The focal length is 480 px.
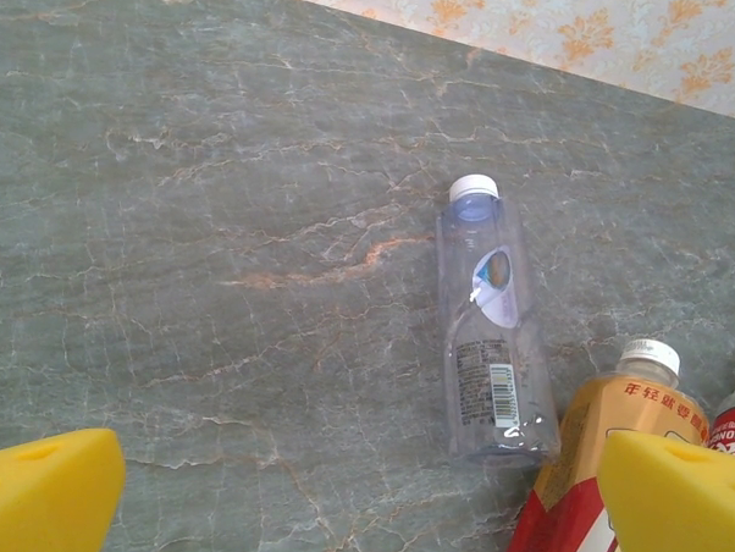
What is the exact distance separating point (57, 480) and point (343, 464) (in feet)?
0.61

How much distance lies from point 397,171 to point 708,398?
0.879 feet

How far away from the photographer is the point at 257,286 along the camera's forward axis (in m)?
0.28

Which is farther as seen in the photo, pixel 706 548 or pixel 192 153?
pixel 192 153

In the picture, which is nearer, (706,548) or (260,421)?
(706,548)

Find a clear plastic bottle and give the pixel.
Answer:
(488, 348)

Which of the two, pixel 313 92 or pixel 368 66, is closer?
pixel 313 92

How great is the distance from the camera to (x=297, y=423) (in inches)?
9.78

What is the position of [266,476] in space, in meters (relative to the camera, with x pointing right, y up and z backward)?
(-0.049, -0.098, -0.231)

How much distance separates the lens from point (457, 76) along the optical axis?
0.45 meters

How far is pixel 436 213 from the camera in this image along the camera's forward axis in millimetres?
351

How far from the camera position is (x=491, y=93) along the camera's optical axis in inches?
17.69

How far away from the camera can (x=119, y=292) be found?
0.26m

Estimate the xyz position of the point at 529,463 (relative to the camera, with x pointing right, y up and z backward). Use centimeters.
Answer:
(8.1, -9.4, -24.2)

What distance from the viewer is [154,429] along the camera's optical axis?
0.23 metres

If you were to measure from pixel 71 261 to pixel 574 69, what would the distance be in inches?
19.85

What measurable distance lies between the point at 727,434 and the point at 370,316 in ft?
0.70

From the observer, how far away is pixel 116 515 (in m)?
0.21
